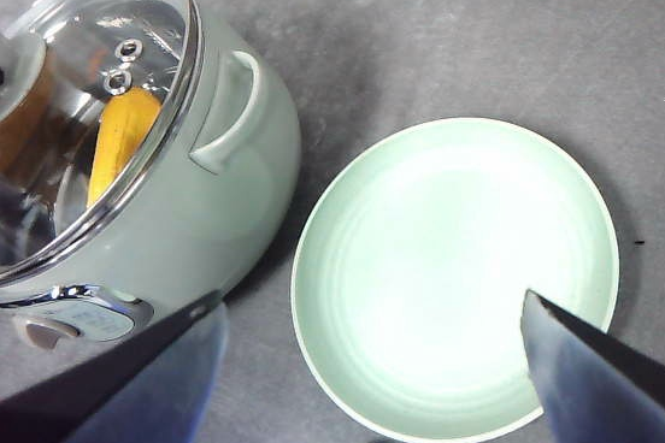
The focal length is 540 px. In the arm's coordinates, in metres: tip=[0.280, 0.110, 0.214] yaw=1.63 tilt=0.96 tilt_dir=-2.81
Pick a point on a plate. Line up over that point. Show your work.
Plate: pixel (455, 275)
Spot straight below the gripper: (499, 422)
Gap right in the image ≈ -0.019 m
Gap up in the image ≈ 0.089 m
Image right, in the arm's axes = (cos(yaw), sin(yaw)) = (cos(1.63), sin(1.63)) = (-0.059, 0.998)
Image up, in the arm's axes = (-sin(yaw), cos(yaw)) = (-0.998, -0.059)
Move = gap right * image right + gap up * image up = -0.019 * (-0.059, 0.998) + 0.089 * (-0.998, -0.059) = (-0.088, -0.024) m
Goal = tip + move = (0.280, 0.110) + (-0.088, -0.024) = (0.192, 0.086) m
Distance to move = sqrt((-0.088)^2 + (-0.024)^2) = 0.091 m
Already lined up (within 0.02 m)? 0.091 >= 0.02, so no
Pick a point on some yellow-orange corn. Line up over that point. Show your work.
Yellow-orange corn: pixel (122, 142)
Spot straight below the gripper: (499, 422)
Gap right in the image ≈ -0.239 m
Gap up in the image ≈ 0.191 m
Image right, in the arm's axes = (cos(yaw), sin(yaw)) = (cos(1.63), sin(1.63)) = (-0.059, 0.998)
Image up, in the arm's axes = (-sin(yaw), cos(yaw)) = (-0.998, -0.059)
Move = gap right * image right + gap up * image up = -0.239 * (-0.059, 0.998) + 0.191 * (-0.998, -0.059) = (-0.177, -0.250) m
Goal = tip + move = (0.280, 0.110) + (-0.177, -0.250) = (0.103, -0.140) m
Distance to move = sqrt((-0.177)^2 + (-0.250)^2) = 0.306 m
Already lined up (within 0.02 m)? 0.306 >= 0.02, so no
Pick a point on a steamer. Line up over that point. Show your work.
Steamer: pixel (222, 202)
Spot straight below the gripper: (499, 422)
Gap right in the image ≈ -0.147 m
Gap up in the image ≈ 0.125 m
Image right, in the arm's axes = (cos(yaw), sin(yaw)) = (cos(1.63), sin(1.63)) = (-0.059, 0.998)
Image up, in the arm's axes = (-sin(yaw), cos(yaw)) = (-0.998, -0.059)
Move = gap right * image right + gap up * image up = -0.147 * (-0.059, 0.998) + 0.125 * (-0.998, -0.059) = (-0.116, -0.154) m
Goal = tip + move = (0.280, 0.110) + (-0.116, -0.154) = (0.164, -0.044) m
Distance to move = sqrt((-0.116)^2 + (-0.154)^2) = 0.193 m
Already lined up (within 0.02 m)? 0.193 >= 0.02, so no
